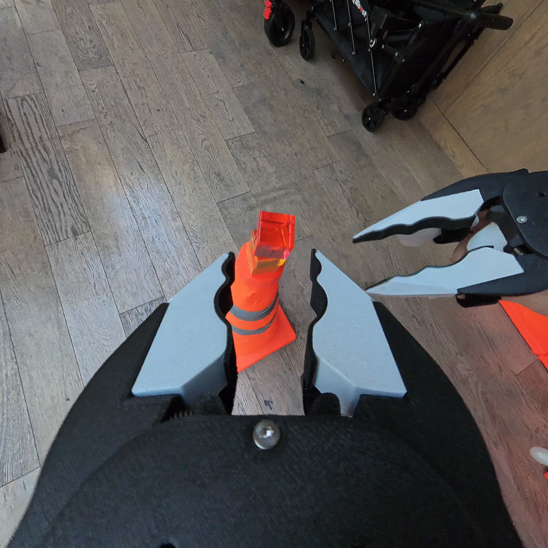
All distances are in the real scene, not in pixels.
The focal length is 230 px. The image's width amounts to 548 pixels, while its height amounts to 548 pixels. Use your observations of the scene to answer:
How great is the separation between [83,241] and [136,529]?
1.130 metres

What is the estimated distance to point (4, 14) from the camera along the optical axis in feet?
3.766

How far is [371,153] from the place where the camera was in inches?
47.13

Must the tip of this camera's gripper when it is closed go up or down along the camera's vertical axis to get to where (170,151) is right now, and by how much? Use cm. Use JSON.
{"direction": "up", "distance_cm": 54.7}

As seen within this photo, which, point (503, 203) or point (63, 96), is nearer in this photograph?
point (503, 203)

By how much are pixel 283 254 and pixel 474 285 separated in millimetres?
141

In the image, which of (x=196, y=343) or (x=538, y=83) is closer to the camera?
(x=196, y=343)

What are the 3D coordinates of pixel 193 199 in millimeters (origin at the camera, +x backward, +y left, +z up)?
(-1001, 349, 326)

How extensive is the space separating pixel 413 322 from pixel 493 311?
401mm

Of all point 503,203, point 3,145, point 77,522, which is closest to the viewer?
point 77,522

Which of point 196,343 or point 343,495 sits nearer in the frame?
point 343,495

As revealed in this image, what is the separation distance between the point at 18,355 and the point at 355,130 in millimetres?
1719

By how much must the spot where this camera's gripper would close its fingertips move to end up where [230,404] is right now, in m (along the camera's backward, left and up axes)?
(-0.571, 0.136, -0.426)

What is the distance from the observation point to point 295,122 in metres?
1.192

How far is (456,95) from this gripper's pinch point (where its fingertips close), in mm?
1574

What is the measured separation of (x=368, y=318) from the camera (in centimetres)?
8.5

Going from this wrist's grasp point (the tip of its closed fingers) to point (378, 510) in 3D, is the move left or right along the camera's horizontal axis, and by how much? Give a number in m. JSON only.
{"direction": "right", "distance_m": 0.019}

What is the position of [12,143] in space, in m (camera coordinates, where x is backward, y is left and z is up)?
(-0.967, 1.099, 0.550)

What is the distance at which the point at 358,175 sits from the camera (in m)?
1.148

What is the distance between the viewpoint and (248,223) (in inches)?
39.43

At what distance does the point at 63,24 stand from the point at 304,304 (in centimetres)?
185.7

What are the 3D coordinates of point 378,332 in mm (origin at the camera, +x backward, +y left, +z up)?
(-79, -36, -20)

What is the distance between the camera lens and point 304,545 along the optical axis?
0.037 meters

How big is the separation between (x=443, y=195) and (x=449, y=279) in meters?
0.076

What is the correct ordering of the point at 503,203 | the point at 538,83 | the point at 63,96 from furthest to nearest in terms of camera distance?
the point at 63,96 → the point at 538,83 → the point at 503,203

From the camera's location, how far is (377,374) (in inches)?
2.60

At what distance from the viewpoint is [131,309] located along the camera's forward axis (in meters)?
0.848
